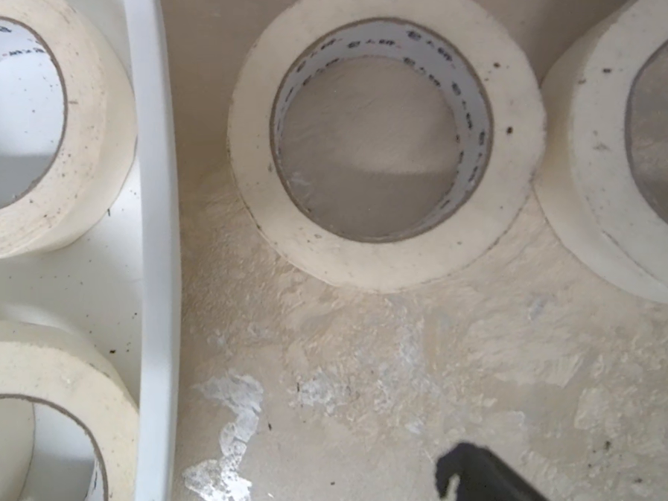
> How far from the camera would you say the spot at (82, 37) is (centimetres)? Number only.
18.7
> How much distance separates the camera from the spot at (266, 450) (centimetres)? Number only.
23.4
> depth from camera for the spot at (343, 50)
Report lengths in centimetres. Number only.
22.0
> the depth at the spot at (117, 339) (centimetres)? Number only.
22.5
